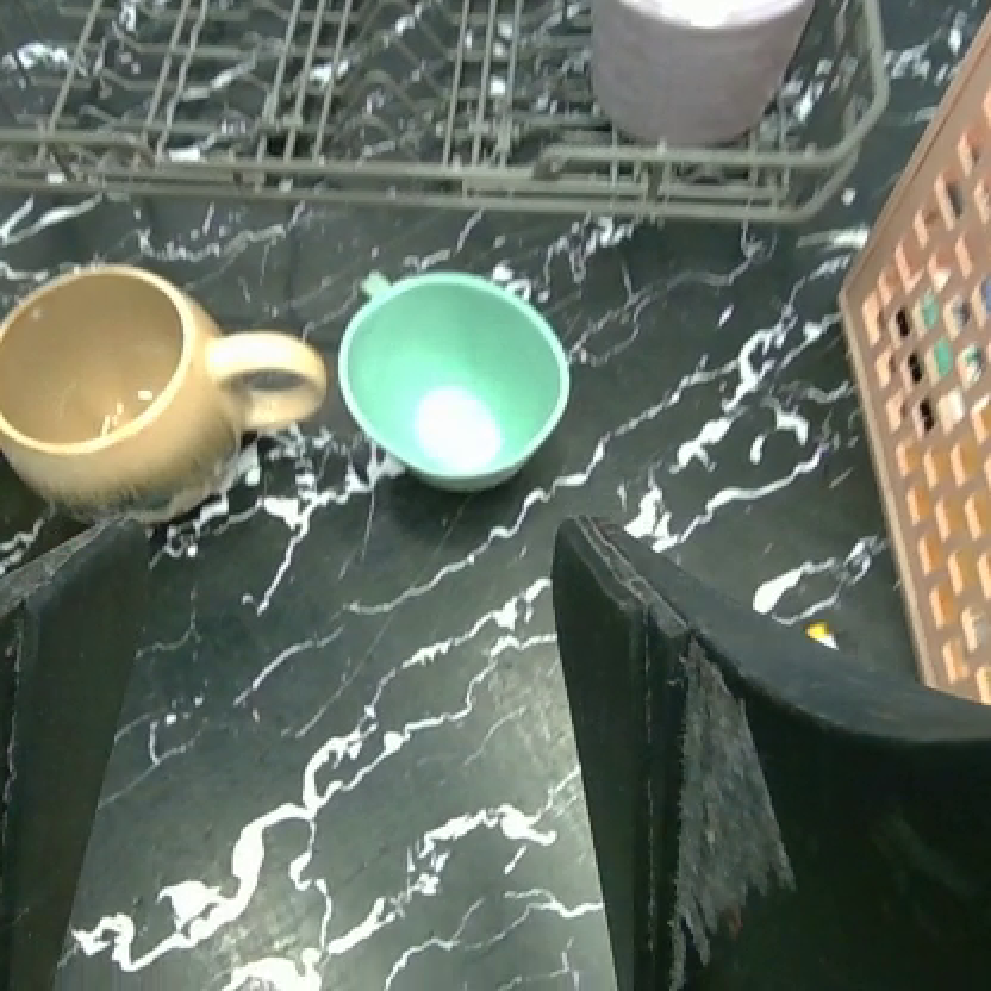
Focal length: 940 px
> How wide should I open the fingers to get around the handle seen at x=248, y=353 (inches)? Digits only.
1.7
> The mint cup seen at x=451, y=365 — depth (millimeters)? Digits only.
420
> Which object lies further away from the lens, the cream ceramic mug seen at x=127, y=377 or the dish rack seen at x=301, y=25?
dish rack
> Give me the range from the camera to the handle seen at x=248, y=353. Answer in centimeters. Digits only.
36.8
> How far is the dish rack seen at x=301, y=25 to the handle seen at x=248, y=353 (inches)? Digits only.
10.9
